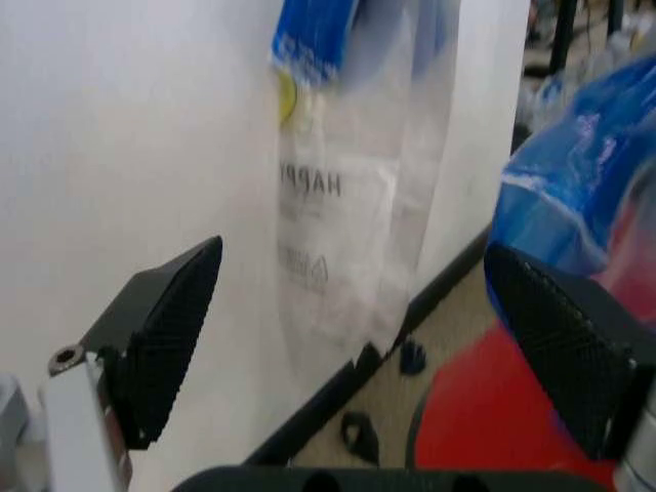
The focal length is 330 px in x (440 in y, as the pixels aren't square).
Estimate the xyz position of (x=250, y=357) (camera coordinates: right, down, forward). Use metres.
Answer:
(-0.089, 0.094, 0.392)

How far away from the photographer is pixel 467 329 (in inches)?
24.61

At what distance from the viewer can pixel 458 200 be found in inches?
24.83

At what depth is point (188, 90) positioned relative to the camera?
0.276 m

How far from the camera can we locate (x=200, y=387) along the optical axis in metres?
0.355

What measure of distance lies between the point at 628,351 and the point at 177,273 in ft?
0.371

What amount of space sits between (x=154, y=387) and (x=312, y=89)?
0.267 metres

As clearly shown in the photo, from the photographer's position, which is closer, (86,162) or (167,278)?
(167,278)

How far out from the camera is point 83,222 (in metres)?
0.250

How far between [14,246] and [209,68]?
0.172 metres

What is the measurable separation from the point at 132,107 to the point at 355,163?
186 millimetres

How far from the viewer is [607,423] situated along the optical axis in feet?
0.250

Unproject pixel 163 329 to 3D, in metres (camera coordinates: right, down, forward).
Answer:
(-0.042, 0.015, 0.086)

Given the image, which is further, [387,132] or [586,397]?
[387,132]

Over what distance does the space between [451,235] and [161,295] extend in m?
0.629

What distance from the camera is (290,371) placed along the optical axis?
0.445m

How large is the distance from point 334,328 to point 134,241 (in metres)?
0.186

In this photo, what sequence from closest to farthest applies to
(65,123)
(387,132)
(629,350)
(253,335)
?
(629,350)
(65,123)
(387,132)
(253,335)

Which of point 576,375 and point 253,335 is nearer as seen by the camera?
point 576,375

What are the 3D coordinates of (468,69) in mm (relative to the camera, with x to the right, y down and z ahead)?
(237, -226, 548)

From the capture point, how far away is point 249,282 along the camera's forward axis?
1.194 feet

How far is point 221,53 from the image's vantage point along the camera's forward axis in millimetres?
286

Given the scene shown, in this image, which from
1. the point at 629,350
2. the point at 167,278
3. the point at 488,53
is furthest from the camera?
the point at 488,53
